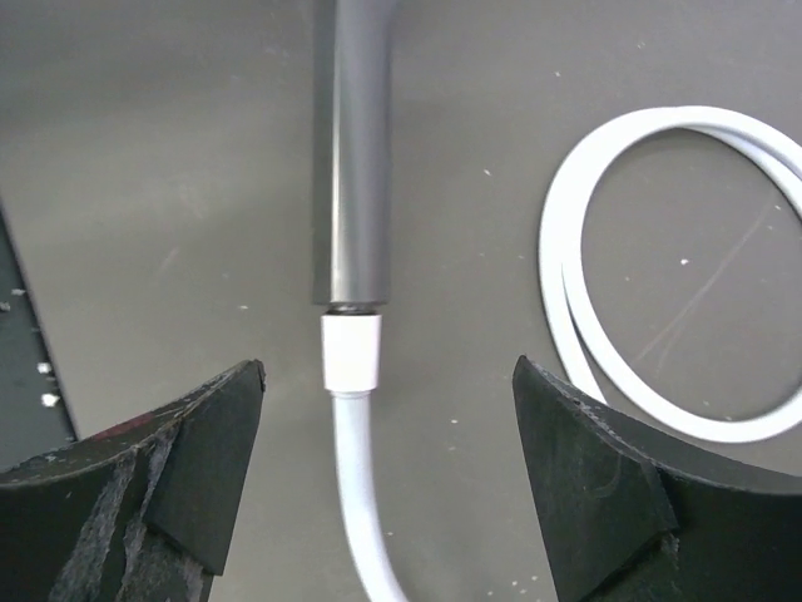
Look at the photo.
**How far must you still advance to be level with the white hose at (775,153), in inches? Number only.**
9.7

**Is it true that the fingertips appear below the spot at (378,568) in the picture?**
no

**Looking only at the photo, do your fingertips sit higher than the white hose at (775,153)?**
no

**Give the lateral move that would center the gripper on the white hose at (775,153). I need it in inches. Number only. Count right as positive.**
+11.4

